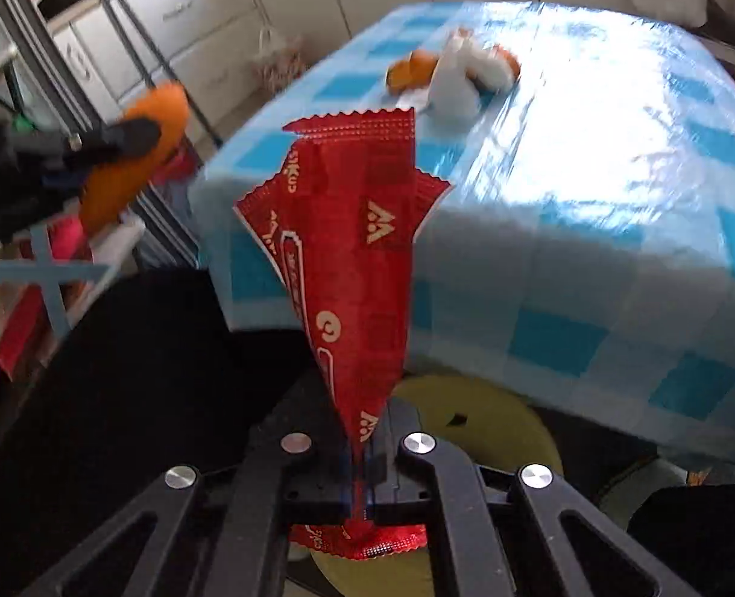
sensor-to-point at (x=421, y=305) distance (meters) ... 0.256
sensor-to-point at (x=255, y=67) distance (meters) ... 1.194
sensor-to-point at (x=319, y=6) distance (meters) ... 1.109
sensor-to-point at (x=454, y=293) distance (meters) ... 0.226
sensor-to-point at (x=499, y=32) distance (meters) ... 0.345
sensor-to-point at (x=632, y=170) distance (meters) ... 0.176
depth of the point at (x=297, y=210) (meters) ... 0.074
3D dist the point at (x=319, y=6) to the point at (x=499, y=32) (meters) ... 1.172
